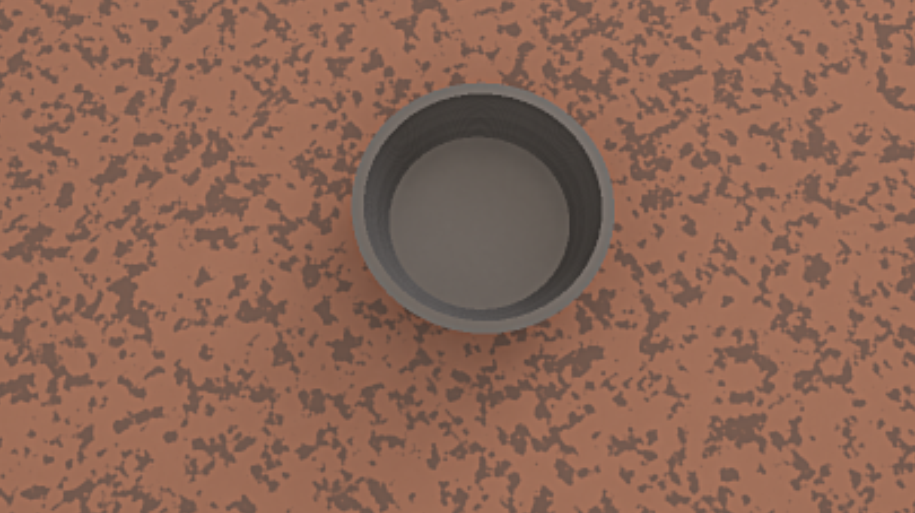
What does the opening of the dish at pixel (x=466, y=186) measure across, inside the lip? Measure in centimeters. ~10 centimeters
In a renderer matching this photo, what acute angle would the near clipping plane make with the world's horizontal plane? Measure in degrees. ~15°
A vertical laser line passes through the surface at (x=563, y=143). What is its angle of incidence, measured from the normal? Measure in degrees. ~68°
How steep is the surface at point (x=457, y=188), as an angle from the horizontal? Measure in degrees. ~0°
